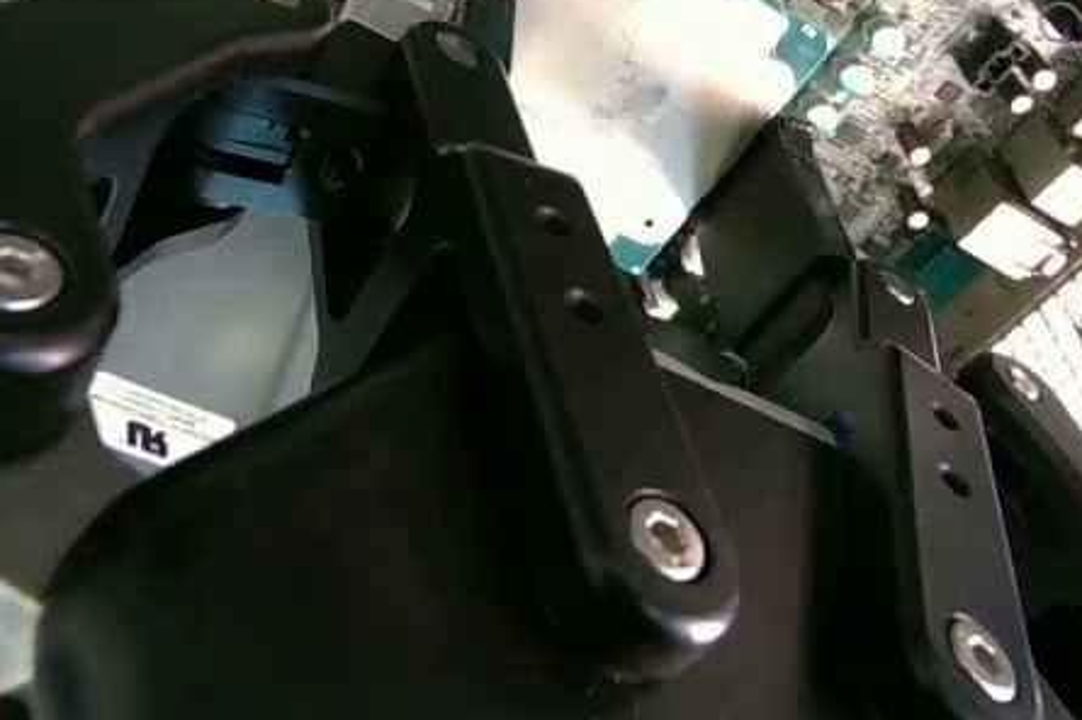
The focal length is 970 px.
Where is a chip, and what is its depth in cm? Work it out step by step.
Pixel: (647, 76)
Edge pixels: (517, 6), (733, 156)
Apparent size = √((733 - 517)² + (156 - 6)²) = 263 px
Real size ≈ 4.2 cm
Depth = focal length · real size / apparent size = 970 · 4.2 / 263 = 15.5 cm
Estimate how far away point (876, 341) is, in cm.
11.5
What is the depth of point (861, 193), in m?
0.284
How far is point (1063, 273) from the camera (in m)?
0.255
